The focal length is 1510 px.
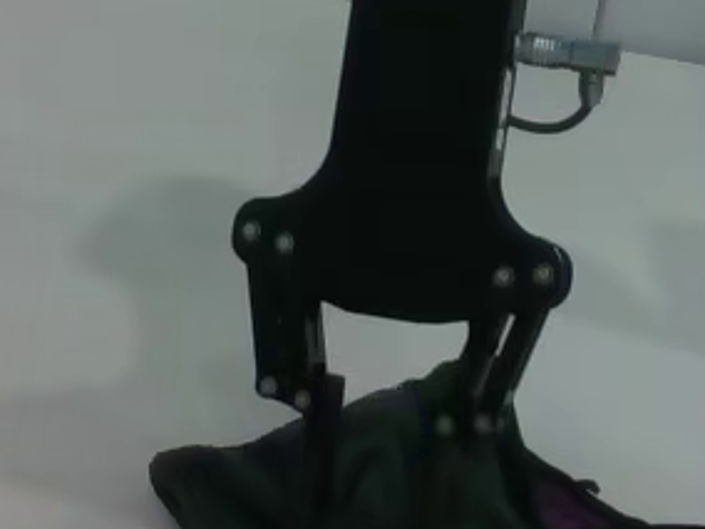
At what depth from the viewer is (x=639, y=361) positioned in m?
0.569

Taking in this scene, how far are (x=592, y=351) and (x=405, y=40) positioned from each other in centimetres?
23.4

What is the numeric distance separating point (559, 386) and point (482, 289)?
0.592 feet

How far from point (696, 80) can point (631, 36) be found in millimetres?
49

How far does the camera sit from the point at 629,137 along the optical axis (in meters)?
0.768

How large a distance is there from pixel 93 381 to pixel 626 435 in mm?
184

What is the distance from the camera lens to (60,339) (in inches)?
21.05

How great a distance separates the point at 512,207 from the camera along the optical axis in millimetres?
676

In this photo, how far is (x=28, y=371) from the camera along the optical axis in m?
0.515

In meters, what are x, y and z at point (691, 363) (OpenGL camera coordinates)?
(0.128, -0.038, -0.573)

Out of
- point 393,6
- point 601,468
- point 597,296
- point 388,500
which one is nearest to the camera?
point 393,6

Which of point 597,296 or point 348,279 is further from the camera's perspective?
point 597,296

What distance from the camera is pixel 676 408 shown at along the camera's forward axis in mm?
543

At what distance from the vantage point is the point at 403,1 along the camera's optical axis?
0.368 metres

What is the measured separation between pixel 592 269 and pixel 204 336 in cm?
17.6

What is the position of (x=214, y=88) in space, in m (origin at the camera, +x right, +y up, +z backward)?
(-0.069, 0.089, -0.760)

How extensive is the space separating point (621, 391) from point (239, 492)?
0.168 meters

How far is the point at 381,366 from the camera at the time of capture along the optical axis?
0.543 m

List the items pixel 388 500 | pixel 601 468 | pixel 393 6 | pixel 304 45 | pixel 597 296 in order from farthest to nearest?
1. pixel 304 45
2. pixel 597 296
3. pixel 601 468
4. pixel 388 500
5. pixel 393 6

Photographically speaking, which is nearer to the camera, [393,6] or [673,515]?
[393,6]

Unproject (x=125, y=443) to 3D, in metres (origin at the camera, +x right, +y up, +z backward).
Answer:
(-0.072, -0.057, -0.485)

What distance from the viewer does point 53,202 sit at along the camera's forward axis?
627 mm
